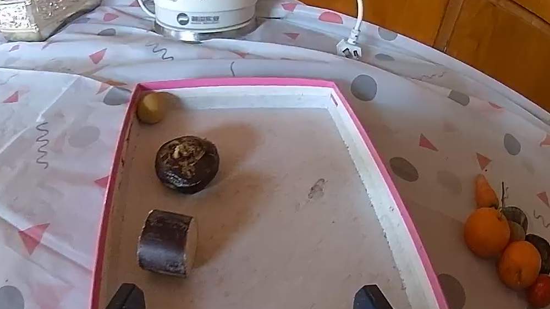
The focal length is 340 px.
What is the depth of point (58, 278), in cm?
18.8
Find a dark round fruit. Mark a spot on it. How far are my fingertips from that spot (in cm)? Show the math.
Where the fingertips would meet: pixel (247, 285), depth ≈ 13.1 cm
Dark round fruit: pixel (188, 162), depth ≈ 22.8 cm
Ahead = object depth − fingertip depth = 22.8 − 13.1 = 9.7 cm
Right of the fingertips ≈ -4.0 cm
Down from the fingertips ≈ -5.8 cm
Distance = √(ahead² + right² + down²) = √(9.7² + (-4.0)² + (-5.8)²) = 12.0 cm
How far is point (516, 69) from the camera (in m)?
0.391
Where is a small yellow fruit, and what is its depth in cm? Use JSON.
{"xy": [151, 107], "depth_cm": 27.3}
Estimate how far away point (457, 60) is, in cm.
42.2
